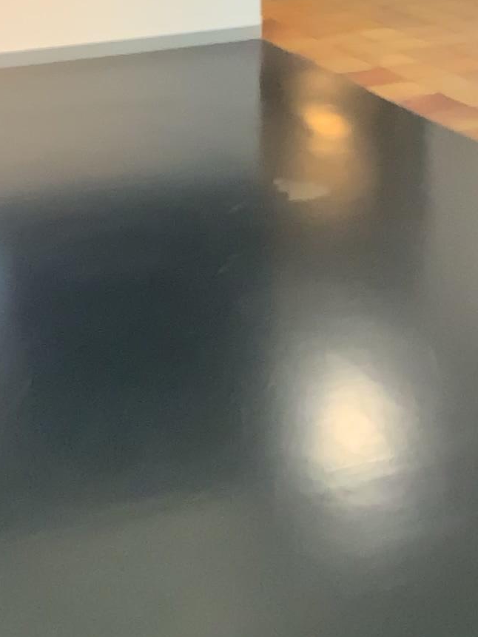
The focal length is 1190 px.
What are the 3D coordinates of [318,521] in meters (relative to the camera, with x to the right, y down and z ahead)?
(0.16, 0.41, 2.54)

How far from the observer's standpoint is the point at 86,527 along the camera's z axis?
2497 millimetres

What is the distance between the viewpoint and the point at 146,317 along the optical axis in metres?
3.36

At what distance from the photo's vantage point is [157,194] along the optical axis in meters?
4.23

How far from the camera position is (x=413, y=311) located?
341cm

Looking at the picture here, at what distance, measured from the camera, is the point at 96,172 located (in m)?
4.45

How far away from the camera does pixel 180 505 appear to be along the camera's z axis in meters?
2.58

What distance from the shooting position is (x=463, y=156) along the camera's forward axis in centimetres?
460

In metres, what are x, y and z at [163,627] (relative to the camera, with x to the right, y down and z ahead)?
(-0.14, 0.55, 2.24)

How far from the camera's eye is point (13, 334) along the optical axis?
10.7 ft

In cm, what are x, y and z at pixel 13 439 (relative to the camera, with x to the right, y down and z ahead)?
(-52, 28, 279)

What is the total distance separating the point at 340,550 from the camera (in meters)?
2.46
